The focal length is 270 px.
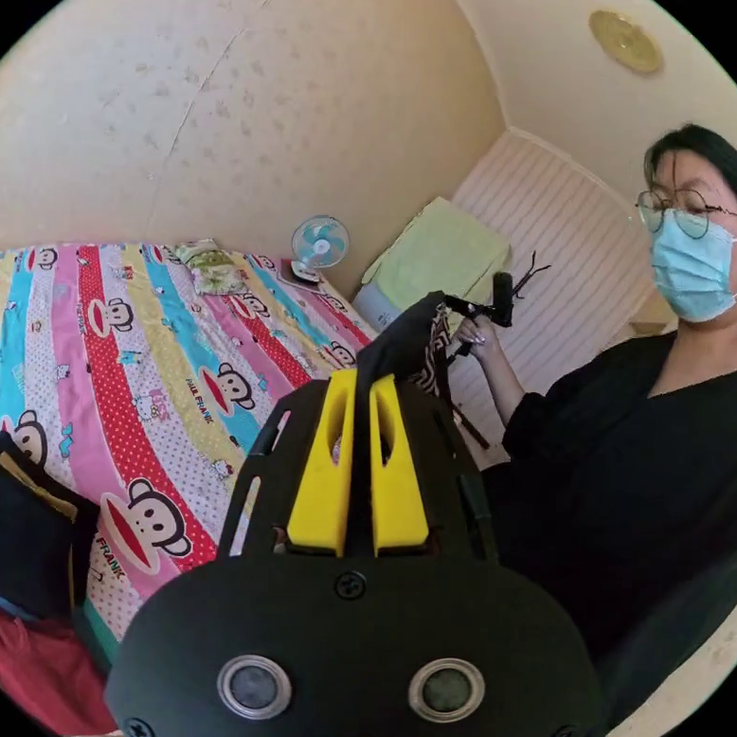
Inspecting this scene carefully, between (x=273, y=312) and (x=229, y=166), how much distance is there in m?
0.758

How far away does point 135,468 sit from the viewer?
41.6 centimetres

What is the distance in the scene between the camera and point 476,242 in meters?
2.007

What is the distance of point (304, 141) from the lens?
1.078 m

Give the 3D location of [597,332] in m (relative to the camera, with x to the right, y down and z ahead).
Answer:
(1.998, -0.329, 1.822)

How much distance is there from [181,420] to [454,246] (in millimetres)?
2251

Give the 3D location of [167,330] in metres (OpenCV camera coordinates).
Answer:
(-0.660, -0.132, 0.724)

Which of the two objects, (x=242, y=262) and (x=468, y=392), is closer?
(x=242, y=262)

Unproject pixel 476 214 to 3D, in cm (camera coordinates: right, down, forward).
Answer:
(99.3, -142.3, 212.7)

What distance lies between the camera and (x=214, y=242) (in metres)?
1.171

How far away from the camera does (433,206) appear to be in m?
2.104

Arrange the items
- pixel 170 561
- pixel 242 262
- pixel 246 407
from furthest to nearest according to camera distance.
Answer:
pixel 242 262 → pixel 246 407 → pixel 170 561

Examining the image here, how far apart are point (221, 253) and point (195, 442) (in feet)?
3.206

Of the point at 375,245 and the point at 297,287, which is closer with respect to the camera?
the point at 297,287

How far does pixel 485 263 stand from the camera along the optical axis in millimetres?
2000

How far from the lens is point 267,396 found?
2.653ft

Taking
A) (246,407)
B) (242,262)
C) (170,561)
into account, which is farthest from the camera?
(242,262)

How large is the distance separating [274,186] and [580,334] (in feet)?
8.338

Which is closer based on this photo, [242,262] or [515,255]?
[242,262]

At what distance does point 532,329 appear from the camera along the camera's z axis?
210.4 cm

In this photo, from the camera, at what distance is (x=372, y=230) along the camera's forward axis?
2.026m

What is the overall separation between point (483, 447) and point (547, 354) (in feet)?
3.697

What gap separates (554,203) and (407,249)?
1.451 m
